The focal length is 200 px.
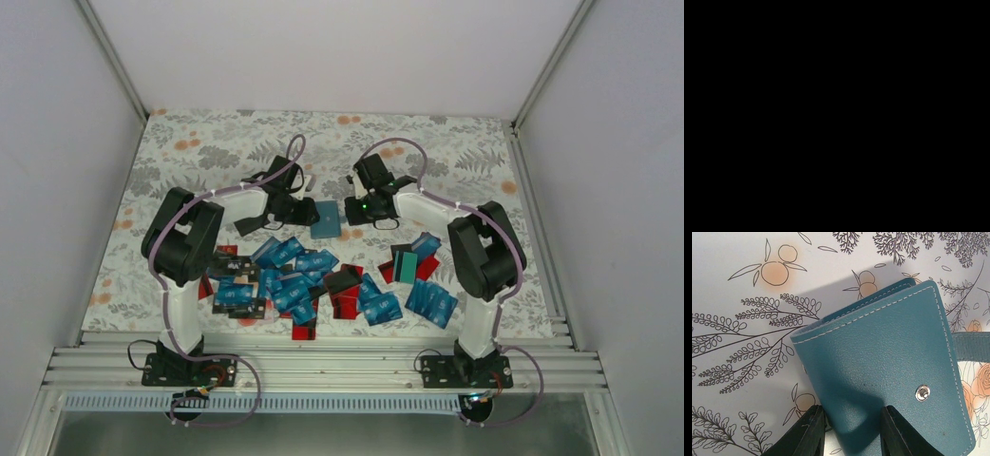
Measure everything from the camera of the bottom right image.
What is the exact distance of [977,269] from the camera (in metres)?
0.142

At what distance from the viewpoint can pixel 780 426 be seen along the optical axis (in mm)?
93

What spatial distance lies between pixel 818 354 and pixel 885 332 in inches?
1.22

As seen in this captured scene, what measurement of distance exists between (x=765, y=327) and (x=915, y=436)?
72 millimetres

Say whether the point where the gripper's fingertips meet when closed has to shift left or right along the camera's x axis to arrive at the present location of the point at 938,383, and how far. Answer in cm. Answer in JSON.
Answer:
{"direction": "right", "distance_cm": 4.5}

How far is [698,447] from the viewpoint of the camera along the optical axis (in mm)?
81

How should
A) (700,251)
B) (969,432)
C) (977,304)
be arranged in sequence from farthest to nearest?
(977,304) → (969,432) → (700,251)

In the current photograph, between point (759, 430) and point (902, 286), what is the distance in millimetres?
104

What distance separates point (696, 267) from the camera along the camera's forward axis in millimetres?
79

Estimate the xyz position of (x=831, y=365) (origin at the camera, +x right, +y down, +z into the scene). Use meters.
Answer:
(-0.004, 0.009, 0.083)

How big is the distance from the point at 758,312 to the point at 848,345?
4.2 cm

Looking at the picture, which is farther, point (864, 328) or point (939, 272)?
point (939, 272)

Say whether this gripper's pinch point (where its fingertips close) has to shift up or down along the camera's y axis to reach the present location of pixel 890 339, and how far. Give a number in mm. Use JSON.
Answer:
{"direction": "up", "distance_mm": 36}

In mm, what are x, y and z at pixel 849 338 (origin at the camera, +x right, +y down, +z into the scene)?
(4, -2, 84)

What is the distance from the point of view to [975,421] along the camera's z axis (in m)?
0.147

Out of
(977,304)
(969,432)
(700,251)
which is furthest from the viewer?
(977,304)

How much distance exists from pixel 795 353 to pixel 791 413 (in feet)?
0.091

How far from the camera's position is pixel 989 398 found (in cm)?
15.3

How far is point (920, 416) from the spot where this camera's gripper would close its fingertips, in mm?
36

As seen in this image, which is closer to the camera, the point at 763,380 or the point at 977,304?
the point at 763,380

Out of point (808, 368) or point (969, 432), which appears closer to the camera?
point (808, 368)

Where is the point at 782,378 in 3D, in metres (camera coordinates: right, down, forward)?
(-0.026, 0.016, 0.093)

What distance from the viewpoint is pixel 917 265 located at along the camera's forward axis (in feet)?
0.395

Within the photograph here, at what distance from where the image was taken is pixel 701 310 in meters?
0.080

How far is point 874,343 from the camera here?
0.288ft

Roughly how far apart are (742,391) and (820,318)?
0.154 ft

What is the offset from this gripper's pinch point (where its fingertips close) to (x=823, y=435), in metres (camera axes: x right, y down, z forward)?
(-0.014, 0.010, 0.002)
